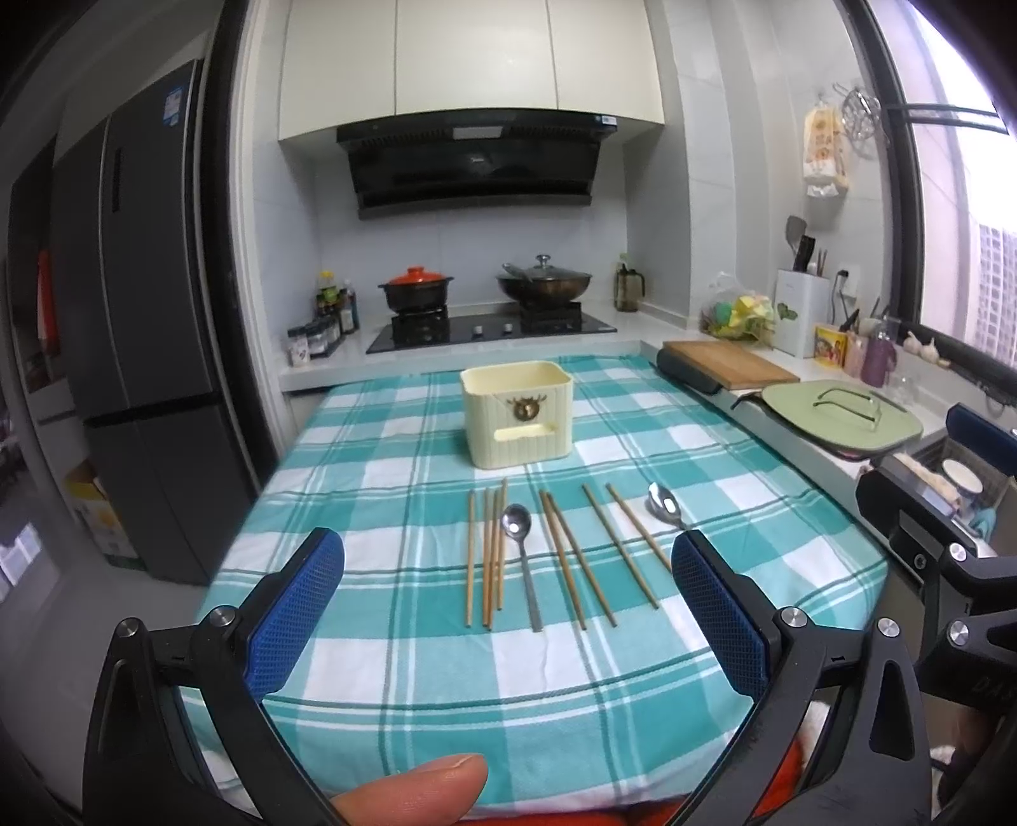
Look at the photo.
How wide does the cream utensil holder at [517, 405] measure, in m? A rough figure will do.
About 0.16 metres

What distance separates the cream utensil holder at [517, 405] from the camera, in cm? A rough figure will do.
About 56 centimetres

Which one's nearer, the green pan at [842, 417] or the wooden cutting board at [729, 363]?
The green pan

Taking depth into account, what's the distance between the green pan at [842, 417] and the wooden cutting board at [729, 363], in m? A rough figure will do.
About 0.31 metres

